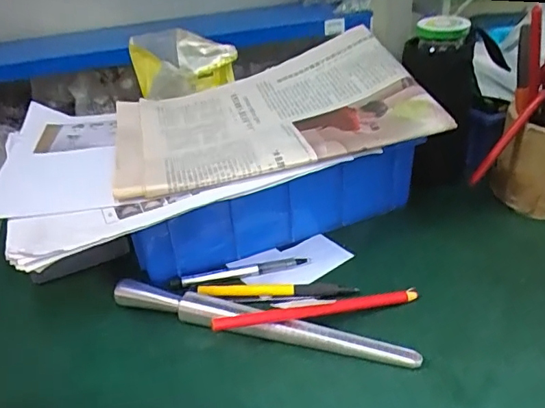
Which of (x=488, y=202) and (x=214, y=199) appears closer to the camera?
(x=214, y=199)

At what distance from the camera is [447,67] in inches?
18.73

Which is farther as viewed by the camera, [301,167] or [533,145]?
[533,145]

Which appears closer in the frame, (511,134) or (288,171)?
(288,171)

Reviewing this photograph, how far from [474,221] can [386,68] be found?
0.17 m

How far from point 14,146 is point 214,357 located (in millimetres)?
324

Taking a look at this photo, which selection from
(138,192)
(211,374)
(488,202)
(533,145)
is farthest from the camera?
(488,202)

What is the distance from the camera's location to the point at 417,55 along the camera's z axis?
1.564 feet

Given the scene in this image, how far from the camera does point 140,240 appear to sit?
0.47m

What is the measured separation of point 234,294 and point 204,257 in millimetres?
53

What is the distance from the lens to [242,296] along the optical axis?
16.58 inches

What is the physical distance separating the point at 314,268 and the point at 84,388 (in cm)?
20.5

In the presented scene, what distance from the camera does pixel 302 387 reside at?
0.34m

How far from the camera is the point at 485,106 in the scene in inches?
19.76

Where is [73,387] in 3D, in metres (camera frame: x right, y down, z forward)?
(-0.148, 0.136, 0.373)

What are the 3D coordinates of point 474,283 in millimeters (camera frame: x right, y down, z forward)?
(169, 67, 420)

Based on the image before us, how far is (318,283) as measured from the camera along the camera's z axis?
42.9 cm

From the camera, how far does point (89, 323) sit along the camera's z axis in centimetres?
42.5

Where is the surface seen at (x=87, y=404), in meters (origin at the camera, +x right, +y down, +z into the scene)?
(-0.131, 0.142, 0.357)

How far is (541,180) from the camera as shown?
0.46 m

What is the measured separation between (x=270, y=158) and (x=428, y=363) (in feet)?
0.62

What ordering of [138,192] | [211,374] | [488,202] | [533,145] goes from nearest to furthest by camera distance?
[211,374]
[138,192]
[533,145]
[488,202]

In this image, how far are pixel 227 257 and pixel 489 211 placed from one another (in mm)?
257
